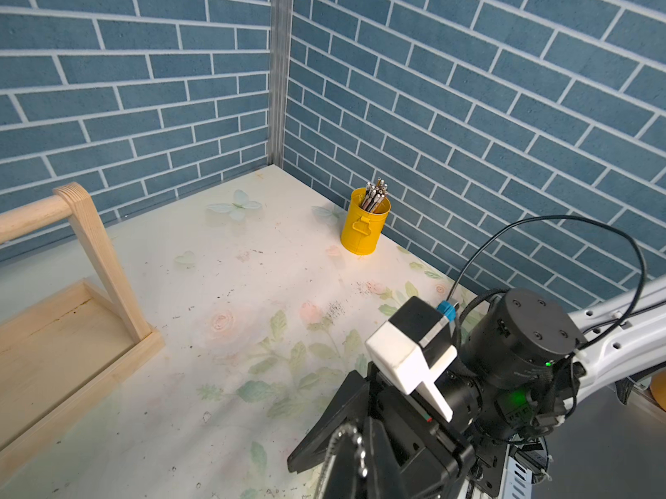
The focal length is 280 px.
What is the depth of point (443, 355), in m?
0.18
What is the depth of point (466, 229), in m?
0.66
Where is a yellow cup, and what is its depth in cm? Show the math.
Location: (364, 224)
Opposite edges: (347, 216), (381, 229)
Apparent size = √((381 - 347)² + (229 - 216)²) = 36 px
Real size ≈ 8.2 cm
Depth = focal length × real size / apparent size = 280 × 8.2 / 36 = 63.8 cm
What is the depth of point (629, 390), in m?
0.59
